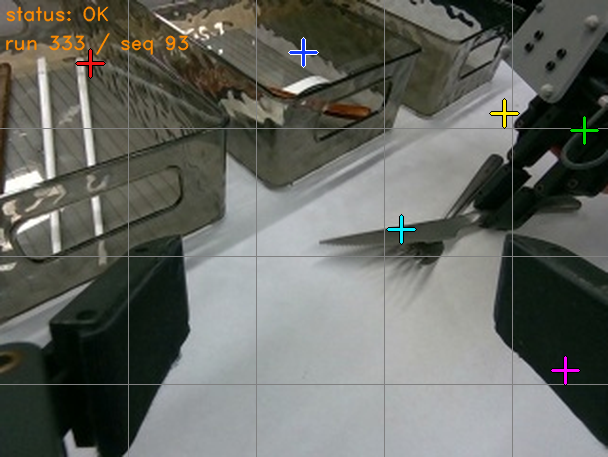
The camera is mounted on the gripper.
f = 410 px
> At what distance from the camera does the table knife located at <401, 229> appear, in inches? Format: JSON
{"estimate_in": 10.7}
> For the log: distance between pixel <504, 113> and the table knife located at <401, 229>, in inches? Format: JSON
{"estimate_in": 9.8}
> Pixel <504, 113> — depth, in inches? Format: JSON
{"estimate_in": 17.0}
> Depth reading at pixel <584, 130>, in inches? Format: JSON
{"estimate_in": 9.2}
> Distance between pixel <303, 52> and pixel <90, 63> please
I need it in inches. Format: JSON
{"estimate_in": 8.1}
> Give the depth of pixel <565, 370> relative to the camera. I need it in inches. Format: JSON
{"estimate_in": 3.1}
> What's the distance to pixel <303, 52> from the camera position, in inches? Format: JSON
{"estimate_in": 17.1}
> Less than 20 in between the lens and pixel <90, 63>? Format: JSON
{"estimate": true}
